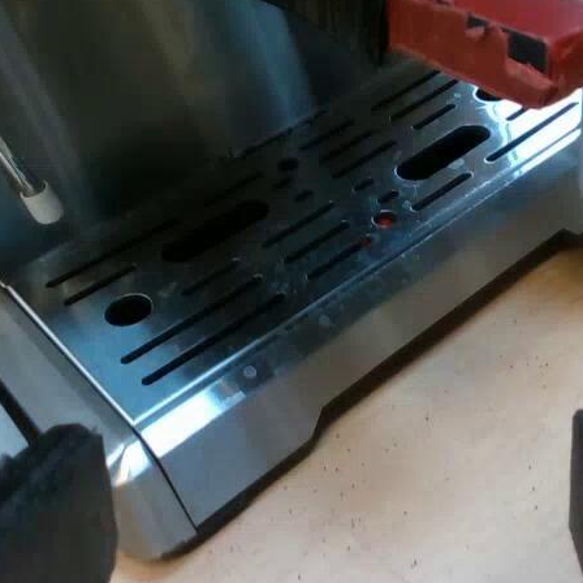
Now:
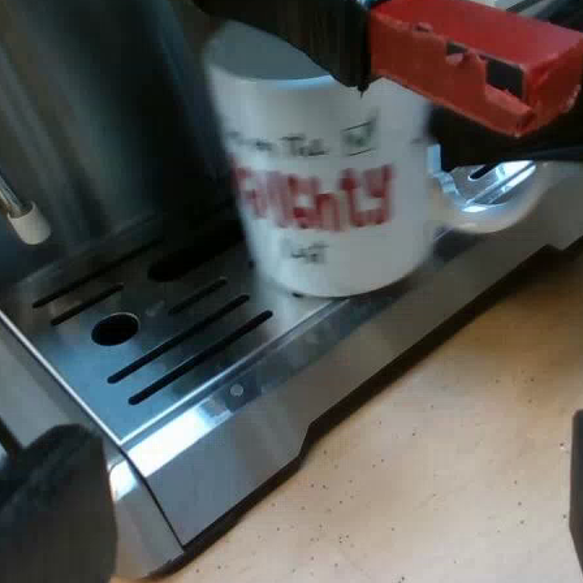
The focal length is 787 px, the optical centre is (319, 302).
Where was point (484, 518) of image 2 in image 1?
[497, 503]
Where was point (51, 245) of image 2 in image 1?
[65, 224]
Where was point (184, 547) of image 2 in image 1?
[196, 527]
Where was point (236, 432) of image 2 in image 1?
[247, 415]
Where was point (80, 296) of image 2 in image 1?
[93, 275]
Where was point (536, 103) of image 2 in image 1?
[559, 77]
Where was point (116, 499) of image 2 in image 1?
[128, 480]
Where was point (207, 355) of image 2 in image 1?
[220, 337]
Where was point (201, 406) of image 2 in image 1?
[213, 388]
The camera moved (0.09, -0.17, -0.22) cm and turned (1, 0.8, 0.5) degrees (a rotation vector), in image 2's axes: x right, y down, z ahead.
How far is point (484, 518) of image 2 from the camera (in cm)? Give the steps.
Match in image 1: (497, 503)
Lens distortion: small
Without the rotation = (497, 503) rotated by (-1, -0.8, -0.5) degrees = (488, 516)
Shift in x = 488 - 484 = 4 px, too small to triangulate
Estimated depth ≈ 30.0 cm
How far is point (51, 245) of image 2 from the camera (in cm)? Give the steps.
Match in image 1: (65, 224)
Lens distortion: small
Without the rotation = (65, 224) rotated by (-1, -0.8, -0.5) degrees = (53, 240)
Shift in y = 240 - 245 = -5 px, too small to triangulate
Estimated depth ≈ 34.9 cm
